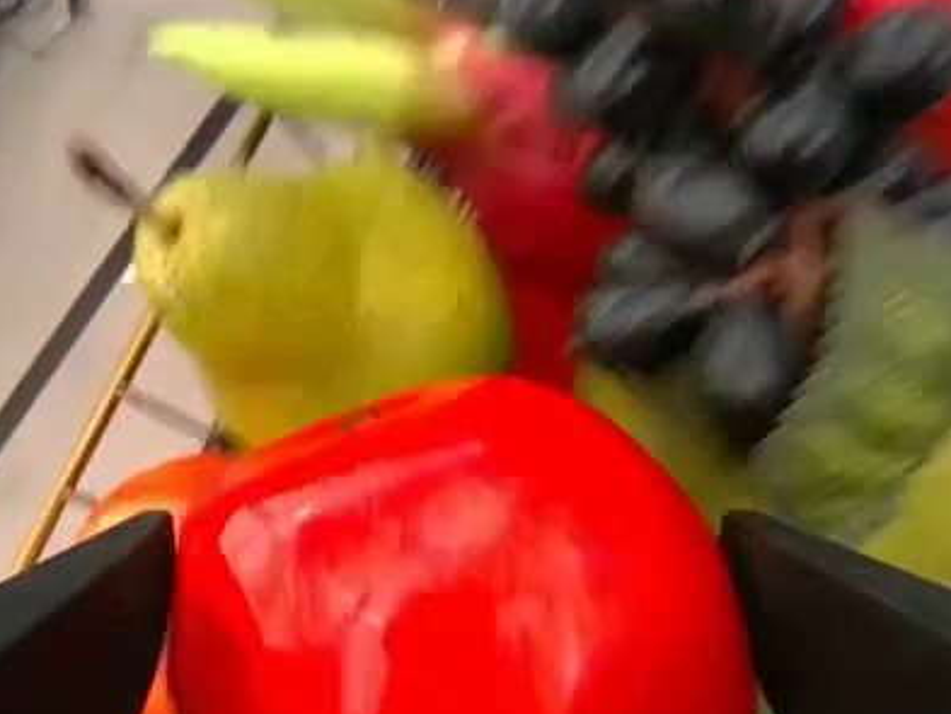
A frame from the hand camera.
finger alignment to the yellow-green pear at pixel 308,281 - left 0.9 in, then up 1.2 in
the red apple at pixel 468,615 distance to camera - 3.3 in
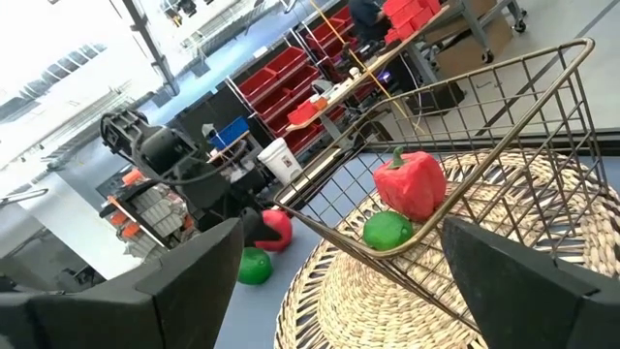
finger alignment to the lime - right 2.8 in, then down 4.7 in
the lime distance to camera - 13.3 in
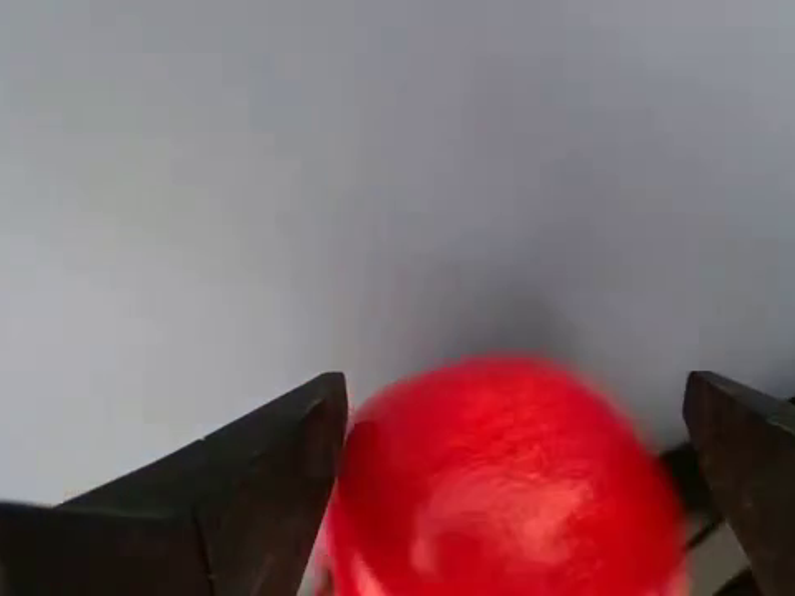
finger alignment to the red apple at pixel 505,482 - left 0.1 in, then down 0.4 in
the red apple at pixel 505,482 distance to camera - 3.9 in
